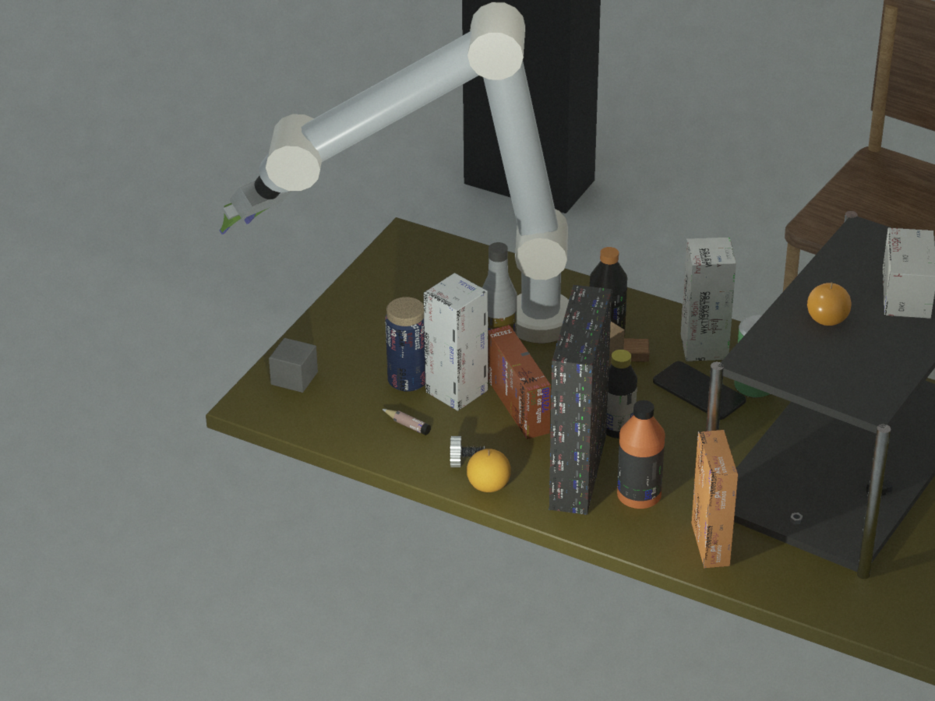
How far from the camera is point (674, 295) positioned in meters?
5.337

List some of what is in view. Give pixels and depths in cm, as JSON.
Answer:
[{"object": "bottle", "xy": [620, 392], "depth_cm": 345.3}]

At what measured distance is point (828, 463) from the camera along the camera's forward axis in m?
3.438

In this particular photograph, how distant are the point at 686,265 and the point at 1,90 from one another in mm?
2999

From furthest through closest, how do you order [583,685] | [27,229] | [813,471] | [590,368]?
[27,229] > [583,685] > [813,471] > [590,368]

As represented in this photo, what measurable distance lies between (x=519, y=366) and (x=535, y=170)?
30.9 cm

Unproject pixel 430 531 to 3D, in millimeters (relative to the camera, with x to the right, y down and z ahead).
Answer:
(-77, 378, 4702)

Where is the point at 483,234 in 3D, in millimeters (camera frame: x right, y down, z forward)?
(39, -285, 5538)

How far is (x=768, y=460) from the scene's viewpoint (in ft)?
11.303

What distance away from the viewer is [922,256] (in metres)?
3.278

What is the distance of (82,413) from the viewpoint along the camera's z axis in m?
5.013

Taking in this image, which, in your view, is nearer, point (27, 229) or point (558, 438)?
point (558, 438)

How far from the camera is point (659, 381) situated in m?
3.607

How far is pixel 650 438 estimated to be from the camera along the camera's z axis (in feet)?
10.854

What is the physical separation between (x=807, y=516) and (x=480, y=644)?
124.5 cm

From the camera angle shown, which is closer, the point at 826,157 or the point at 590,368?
the point at 590,368

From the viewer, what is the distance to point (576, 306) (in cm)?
330.3

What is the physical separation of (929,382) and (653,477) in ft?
1.764
